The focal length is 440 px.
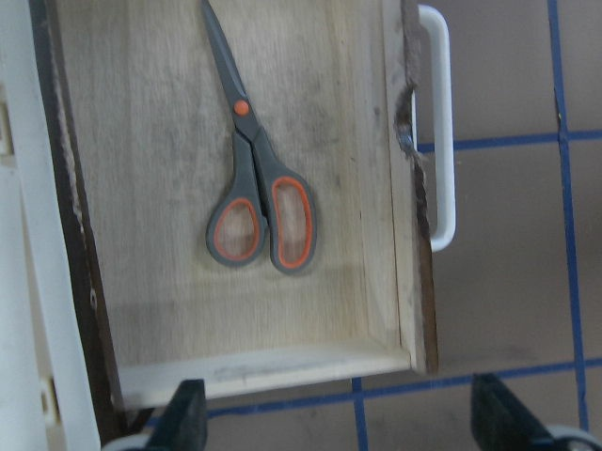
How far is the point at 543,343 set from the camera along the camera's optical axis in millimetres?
454

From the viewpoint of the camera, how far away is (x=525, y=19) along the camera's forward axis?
43.7cm

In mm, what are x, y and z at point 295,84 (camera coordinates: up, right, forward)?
(102, -5, 312)

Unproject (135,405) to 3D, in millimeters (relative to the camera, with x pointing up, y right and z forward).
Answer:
(-104, -96, 253)

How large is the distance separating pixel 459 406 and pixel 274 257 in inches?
11.32

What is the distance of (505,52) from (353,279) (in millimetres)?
294

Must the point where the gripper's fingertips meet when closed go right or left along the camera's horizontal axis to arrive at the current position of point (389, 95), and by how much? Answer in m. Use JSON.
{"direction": "right", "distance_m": 0.043}

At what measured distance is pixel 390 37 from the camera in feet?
0.883

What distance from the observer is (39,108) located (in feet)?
0.651

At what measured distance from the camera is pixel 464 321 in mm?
447

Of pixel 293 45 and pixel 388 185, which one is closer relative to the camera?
pixel 388 185

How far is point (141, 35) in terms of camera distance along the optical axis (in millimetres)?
290

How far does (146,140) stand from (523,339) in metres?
0.410

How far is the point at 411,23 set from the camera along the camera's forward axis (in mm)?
256

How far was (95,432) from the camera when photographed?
8.29 inches

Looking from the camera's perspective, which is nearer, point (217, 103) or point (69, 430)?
point (69, 430)

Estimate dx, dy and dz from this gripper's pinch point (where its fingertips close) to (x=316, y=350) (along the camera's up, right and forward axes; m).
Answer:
(-0.029, -0.002, 0.145)

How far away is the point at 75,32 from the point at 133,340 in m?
0.208

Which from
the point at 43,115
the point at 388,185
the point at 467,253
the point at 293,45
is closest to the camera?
the point at 43,115

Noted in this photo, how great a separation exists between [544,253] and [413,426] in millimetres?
224

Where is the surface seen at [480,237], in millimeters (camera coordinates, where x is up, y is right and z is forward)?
(-11, 181, 444)

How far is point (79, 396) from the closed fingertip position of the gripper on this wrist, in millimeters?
130

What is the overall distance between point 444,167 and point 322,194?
0.286ft

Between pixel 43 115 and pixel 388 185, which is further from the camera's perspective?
pixel 388 185

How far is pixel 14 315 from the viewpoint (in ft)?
0.663

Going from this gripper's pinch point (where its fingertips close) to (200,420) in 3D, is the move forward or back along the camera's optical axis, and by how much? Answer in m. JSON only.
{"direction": "back", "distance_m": 0.022}

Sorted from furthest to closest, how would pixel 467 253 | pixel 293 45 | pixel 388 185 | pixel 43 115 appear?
pixel 467 253 > pixel 293 45 > pixel 388 185 > pixel 43 115
